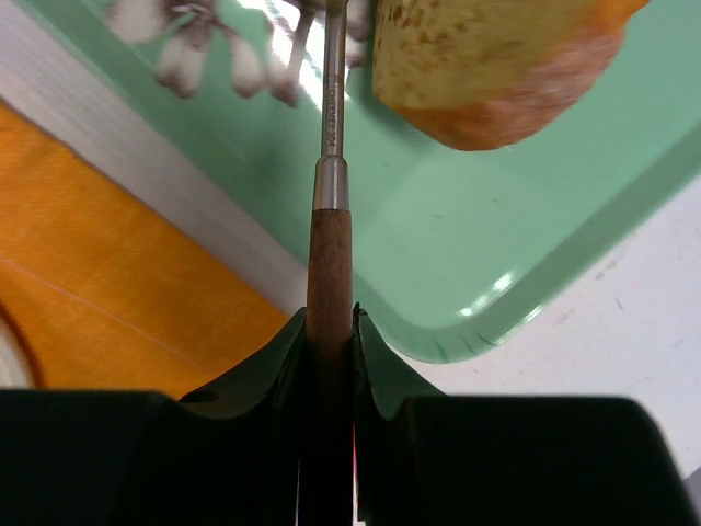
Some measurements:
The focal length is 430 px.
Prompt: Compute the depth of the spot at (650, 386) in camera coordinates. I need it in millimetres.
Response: 305 mm

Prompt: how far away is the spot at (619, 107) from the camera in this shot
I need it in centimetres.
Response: 19.4 cm

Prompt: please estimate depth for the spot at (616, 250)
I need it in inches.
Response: 9.3 in

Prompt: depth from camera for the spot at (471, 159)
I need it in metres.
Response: 0.186 m

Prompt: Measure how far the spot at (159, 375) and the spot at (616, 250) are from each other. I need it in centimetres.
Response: 24.3 cm

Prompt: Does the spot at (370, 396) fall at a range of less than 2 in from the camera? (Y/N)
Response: N

